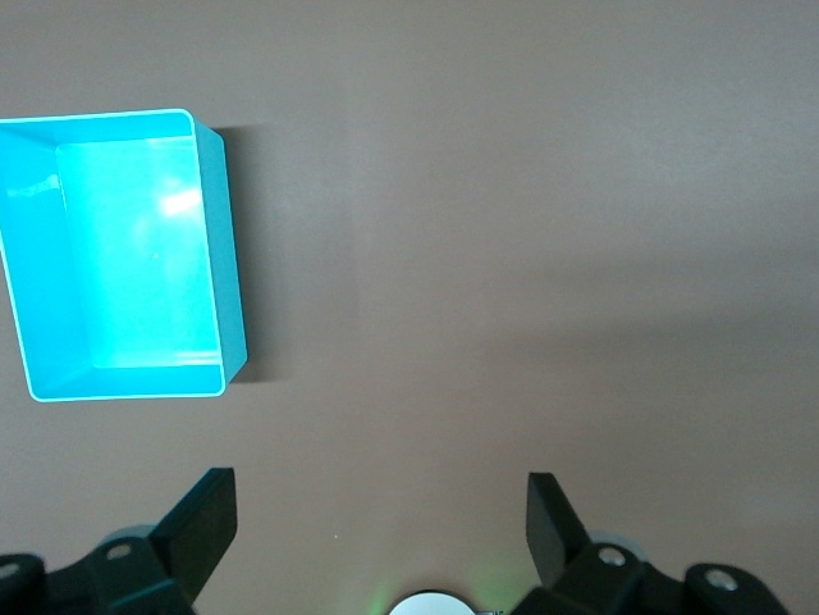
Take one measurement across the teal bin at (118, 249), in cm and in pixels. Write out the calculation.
Real span ≈ 32.9 cm
Edges: (112, 113), (129, 398)
Apparent span = √((129 - 112)² + (398 - 113)²) = 286 px
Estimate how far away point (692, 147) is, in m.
0.604
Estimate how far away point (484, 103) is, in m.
0.603
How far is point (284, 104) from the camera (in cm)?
61.2
